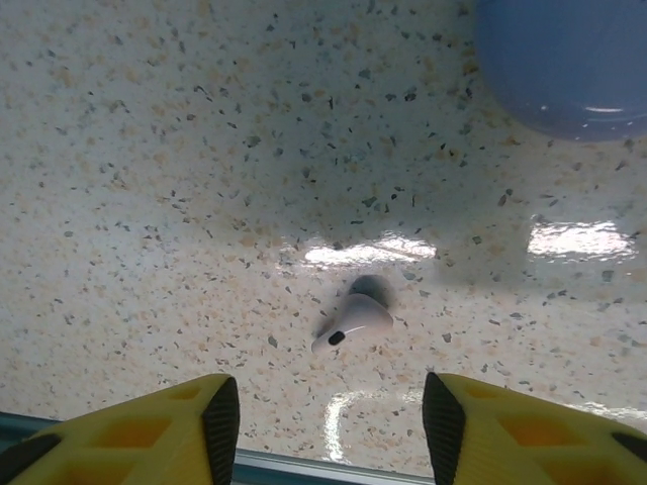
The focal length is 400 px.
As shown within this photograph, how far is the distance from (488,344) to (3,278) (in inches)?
7.97

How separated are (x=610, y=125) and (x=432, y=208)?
0.044 metres

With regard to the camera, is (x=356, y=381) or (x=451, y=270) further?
(x=356, y=381)

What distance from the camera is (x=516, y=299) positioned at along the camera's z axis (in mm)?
113

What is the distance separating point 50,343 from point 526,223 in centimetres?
20.9

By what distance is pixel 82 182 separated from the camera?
0.454 feet

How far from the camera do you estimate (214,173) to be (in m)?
0.122

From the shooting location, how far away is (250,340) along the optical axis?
0.149 m

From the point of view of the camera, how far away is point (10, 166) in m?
0.145

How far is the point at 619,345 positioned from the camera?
0.361 feet

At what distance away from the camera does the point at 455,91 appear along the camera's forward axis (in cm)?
9.4

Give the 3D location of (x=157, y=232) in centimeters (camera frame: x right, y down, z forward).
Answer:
(-5.9, -0.5, 13.9)

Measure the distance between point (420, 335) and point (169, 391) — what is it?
0.256ft

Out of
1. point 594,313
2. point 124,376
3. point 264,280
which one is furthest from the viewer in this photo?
point 124,376

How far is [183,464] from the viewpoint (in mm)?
62

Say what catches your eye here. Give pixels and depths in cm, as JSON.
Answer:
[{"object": "pale earbud", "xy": [354, 323], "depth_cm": 11.8}]

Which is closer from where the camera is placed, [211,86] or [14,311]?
[211,86]

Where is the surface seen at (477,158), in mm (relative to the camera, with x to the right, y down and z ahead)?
(38, -22, 99)
